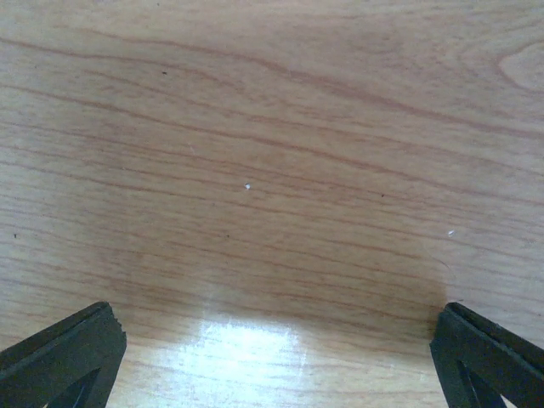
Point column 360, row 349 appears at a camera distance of 10.1cm.
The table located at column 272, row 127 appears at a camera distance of 9.3cm.
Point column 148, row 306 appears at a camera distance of 10.5cm.
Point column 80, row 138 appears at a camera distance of 9.8cm.
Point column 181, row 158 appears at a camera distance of 9.7cm.
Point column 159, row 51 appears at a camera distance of 9.3cm.
